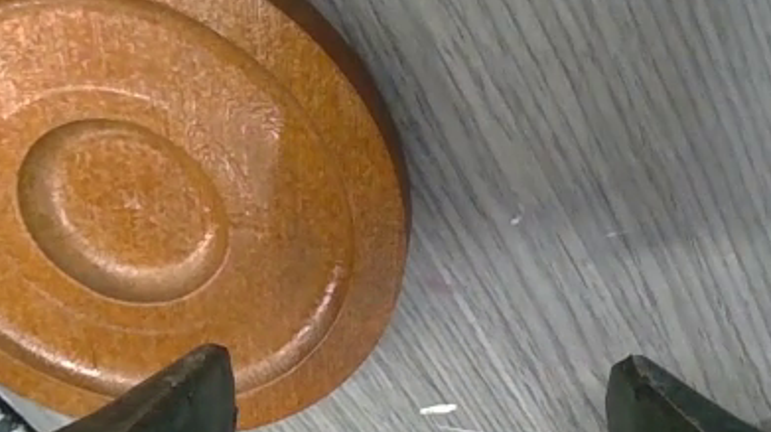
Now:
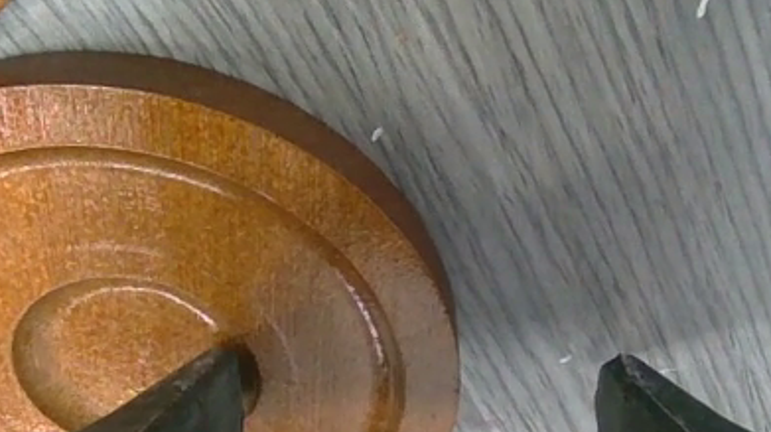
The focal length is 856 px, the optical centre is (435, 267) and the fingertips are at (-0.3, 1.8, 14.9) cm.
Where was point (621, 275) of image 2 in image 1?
[559, 131]
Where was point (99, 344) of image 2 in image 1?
[93, 193]
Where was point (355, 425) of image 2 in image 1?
[317, 273]
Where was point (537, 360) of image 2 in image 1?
[490, 220]
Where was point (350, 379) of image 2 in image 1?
[310, 227]
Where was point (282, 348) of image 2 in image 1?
[250, 195]
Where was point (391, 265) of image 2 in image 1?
[345, 122]
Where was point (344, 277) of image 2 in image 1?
[302, 130]
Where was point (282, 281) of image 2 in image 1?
[245, 125]
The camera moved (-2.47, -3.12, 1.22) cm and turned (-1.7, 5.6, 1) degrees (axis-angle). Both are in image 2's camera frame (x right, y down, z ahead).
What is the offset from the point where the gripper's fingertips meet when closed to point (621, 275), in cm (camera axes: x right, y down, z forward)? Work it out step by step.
In image 1: (559, 131)
Lens distortion: small
Corrected for the turn = (559, 131) rotated by (1.7, -5.6, -1) degrees = (472, 105)
Parallax in y = 105 - 275 = -170 px
Pixels from centre = 105 - 267 = -162 px
Depth = (focal length * move down - pixels from centre * move ahead) / parallax = (856 * (-3.12) - (-162) * 1.22) / (-170) = (-2670.72 - (-197.64)) / (-170) = -2473.08 / (-170) = 14.5 cm
Right of the camera = (x - centre x) * depth / focal length = (621 - 435) * 14.5 / 856 = 3.2 cm
Down from the camera = (y - centre y) * depth / focal length = (275 - 267) * 14.5 / 856 = 0.1 cm
Offset = (right, down, depth) - fingertips = (3.2, 0.1, 14.5) - (-0.3, 1.8, 14.9) = (3.5, -1.7, -0.4) cm
If I closed now, would that point be between the fingertips? maybe
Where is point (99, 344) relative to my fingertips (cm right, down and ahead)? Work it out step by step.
In image 1: (93, 193)
Lens distortion: small
Corrected for the turn = (93, 193) rotated by (1.7, -5.6, -1) degrees = (-11, 170)
Parallax in y = 170 - 344 = -174 px
Pixels from centre = 170 - 267 = -97 px
Depth = (focal length * move down - pixels from centre * move ahead) / parallax = (856 * (-3.12) - (-97) * 1.22) / (-174) = (-2670.72 - (-118.34)) / (-174) = -2552.38 / (-174) = 14.7 cm
Right of the camera = (x - centre x) * depth / focal length = (99 - 435) * 14.7 / 856 = -5.8 cm
Down from the camera = (y - centre y) * depth / focal length = (344 - 267) * 14.7 / 856 = 1.3 cm
Offset = (right, down, depth) - fingertips = (-5.8, 1.3, 14.7) - (-0.3, 1.8, 14.9) = (-5.5, -0.5, -0.2) cm
If I closed now, would that point be between the fingertips? no
